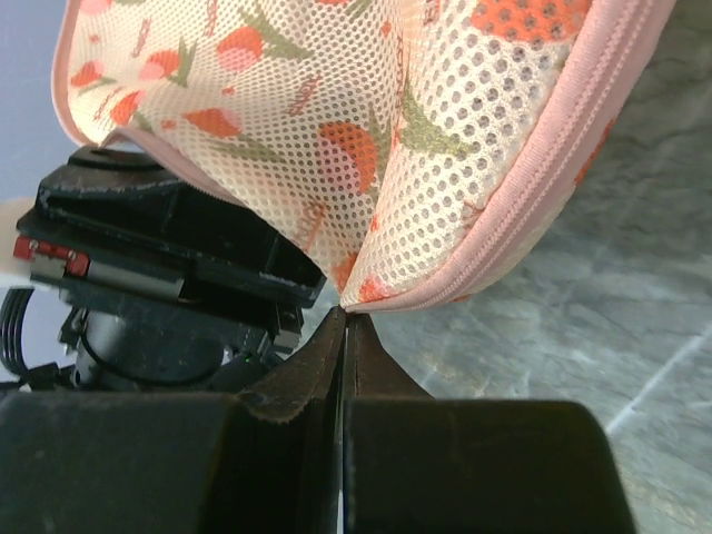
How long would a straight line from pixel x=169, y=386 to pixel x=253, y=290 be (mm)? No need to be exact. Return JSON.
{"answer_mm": 55}
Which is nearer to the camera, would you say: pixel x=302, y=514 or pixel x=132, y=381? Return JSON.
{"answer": "pixel x=302, y=514"}
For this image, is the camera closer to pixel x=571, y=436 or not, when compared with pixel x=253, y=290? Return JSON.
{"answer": true}
